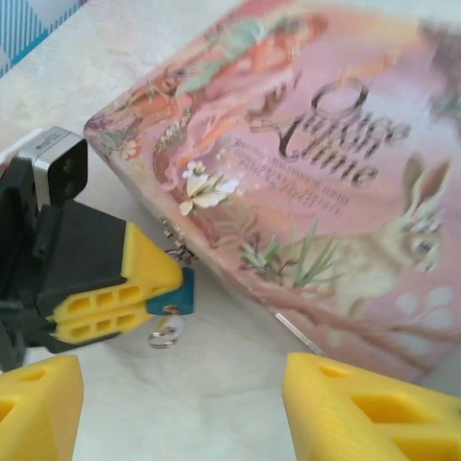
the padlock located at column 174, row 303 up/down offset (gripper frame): down: 0.044 meters
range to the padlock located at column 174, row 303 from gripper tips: 0.097 meters
